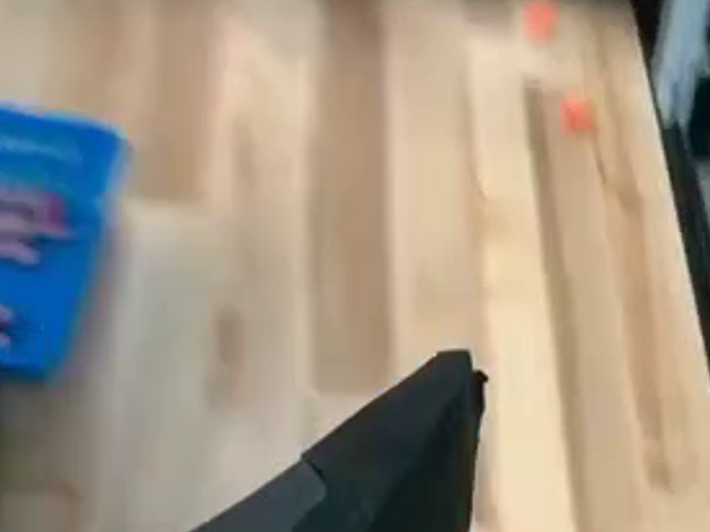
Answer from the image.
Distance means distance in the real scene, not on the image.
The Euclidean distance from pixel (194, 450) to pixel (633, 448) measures 22 cm.
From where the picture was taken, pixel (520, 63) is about 55 cm away.
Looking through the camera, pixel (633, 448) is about 43 cm away.
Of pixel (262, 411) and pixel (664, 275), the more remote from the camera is pixel (664, 275).
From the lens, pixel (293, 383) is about 42 cm away.
